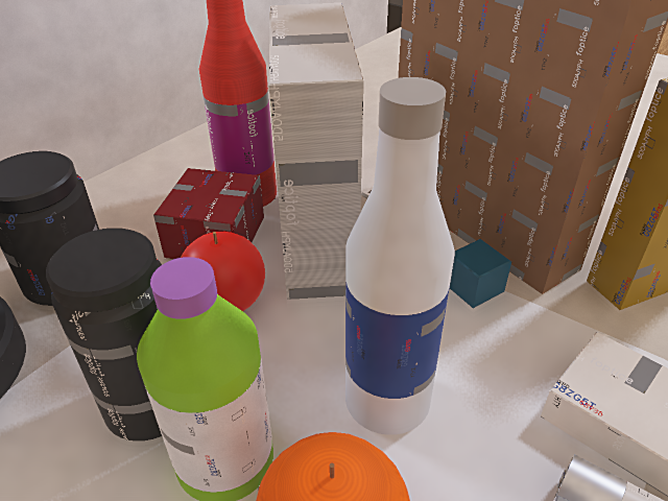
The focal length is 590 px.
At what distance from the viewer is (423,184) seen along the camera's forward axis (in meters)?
0.285

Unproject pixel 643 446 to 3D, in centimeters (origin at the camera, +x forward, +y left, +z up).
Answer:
(35.5, -18.4, -11.7)

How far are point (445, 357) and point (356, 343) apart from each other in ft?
0.388

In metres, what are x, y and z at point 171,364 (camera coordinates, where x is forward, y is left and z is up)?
(0.286, 0.079, -0.056)

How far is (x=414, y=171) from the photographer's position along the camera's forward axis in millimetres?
280

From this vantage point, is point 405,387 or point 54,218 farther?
point 54,218

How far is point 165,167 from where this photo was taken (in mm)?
658

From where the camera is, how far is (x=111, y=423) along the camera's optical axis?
14.92 inches

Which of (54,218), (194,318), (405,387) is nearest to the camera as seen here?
(194,318)

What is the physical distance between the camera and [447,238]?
313 mm

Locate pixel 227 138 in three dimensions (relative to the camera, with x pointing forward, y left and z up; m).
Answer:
(0.540, 0.099, 0.104)

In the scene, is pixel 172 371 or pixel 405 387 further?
pixel 405 387

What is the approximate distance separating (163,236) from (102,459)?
203mm

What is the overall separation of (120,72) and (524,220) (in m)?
0.559

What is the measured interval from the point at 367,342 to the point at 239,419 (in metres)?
0.085

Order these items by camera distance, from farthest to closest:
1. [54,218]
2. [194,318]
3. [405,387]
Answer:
1. [54,218]
2. [405,387]
3. [194,318]

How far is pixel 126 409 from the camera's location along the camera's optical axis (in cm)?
36.2

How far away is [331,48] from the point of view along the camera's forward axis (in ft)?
1.360

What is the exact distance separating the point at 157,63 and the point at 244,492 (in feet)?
2.062

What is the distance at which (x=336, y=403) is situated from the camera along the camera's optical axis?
41.4cm

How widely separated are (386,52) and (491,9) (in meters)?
0.498

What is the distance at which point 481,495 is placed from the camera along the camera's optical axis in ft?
1.188
